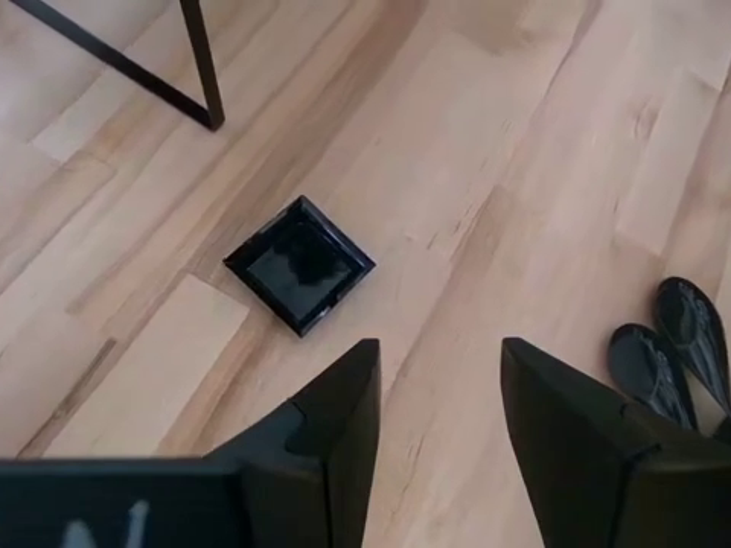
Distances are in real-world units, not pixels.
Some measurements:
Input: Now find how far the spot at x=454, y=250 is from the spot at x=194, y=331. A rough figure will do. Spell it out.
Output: Seventeen centimetres
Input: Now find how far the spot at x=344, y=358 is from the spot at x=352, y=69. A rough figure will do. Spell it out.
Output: Thirty-one centimetres
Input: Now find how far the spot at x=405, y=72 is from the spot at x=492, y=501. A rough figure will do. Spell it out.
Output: Twenty-nine centimetres
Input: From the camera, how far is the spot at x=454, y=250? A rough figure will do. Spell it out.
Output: Thirty-two centimetres
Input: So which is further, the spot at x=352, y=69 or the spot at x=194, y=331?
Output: The spot at x=352, y=69
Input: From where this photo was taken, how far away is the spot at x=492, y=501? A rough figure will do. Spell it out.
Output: Twenty-eight centimetres
